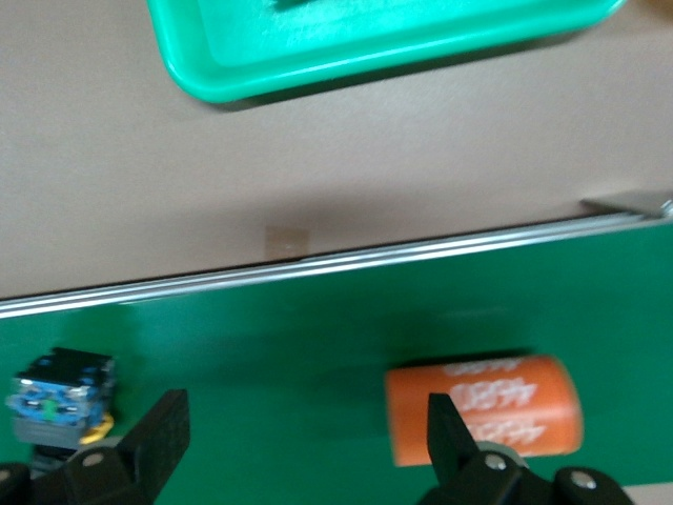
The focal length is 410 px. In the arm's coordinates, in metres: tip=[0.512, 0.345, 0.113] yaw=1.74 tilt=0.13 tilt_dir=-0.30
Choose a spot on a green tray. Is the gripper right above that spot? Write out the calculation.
Green tray: pixel (227, 49)
Going straight down, the gripper lands at: (322, 348)
Gap right in the picture ≈ -0.059 m
Gap up in the picture ≈ 0.159 m
Picture right, in the arm's axes = (cos(yaw), sin(yaw)) = (cos(1.74), sin(1.74)) = (-0.168, 0.986)
Picture up, in the arm's axes = (-sin(yaw), cos(yaw)) = (-0.986, -0.168)
Move = gap right × picture right + gap up × picture up = -0.059 × (-0.168, 0.986) + 0.159 × (-0.986, -0.168) = (-0.147, -0.085) m
Target = tip + move = (0.512, 0.345) + (-0.147, -0.085) = (0.365, 0.260) m
Distance to move = √((-0.147)² + (-0.085)²) = 0.170 m
Lined up (within 0.02 m)? 0.170 ≥ 0.02, so no
